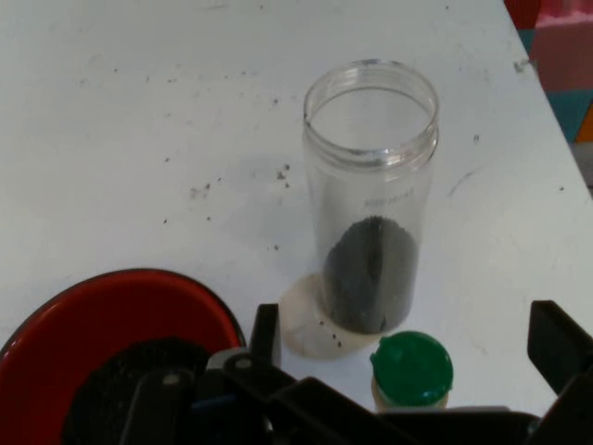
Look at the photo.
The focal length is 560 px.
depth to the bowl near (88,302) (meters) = 0.356
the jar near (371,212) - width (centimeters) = 6.0
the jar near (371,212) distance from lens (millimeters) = 271
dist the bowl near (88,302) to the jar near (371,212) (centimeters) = 19.5
